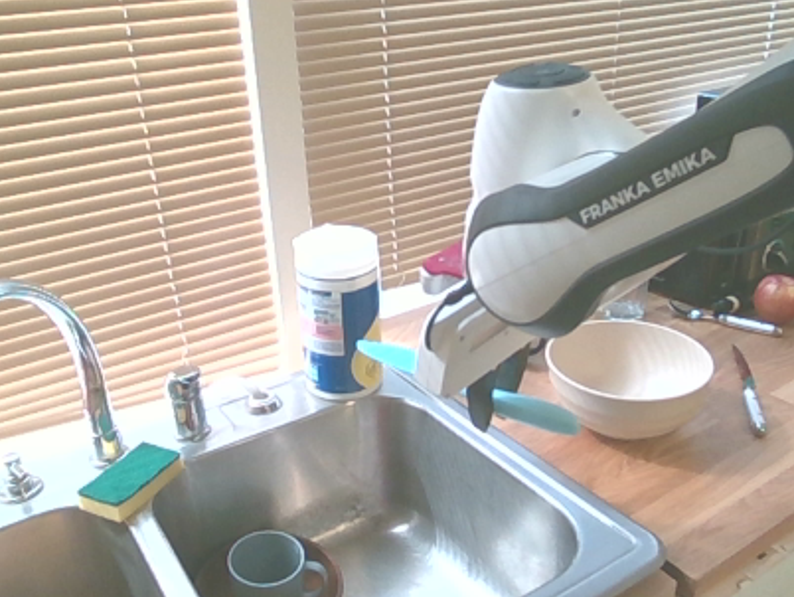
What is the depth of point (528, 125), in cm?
55.5
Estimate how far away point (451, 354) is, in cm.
63.0
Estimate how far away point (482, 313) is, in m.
0.640
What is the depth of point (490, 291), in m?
0.513
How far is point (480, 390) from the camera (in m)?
0.728
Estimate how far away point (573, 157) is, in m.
0.560
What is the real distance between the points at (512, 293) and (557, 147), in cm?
12.9
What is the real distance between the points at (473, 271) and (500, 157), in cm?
10.9
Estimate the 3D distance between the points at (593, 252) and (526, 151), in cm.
13.3
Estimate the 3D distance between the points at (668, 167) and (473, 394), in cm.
37.3
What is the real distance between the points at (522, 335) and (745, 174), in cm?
33.2
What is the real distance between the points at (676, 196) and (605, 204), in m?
0.040
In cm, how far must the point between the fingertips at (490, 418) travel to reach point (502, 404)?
2.0
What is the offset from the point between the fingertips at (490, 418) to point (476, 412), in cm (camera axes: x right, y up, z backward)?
-1.7, 0.9, 2.0
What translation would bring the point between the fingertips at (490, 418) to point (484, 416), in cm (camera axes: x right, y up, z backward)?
-1.0, 0.6, 2.8
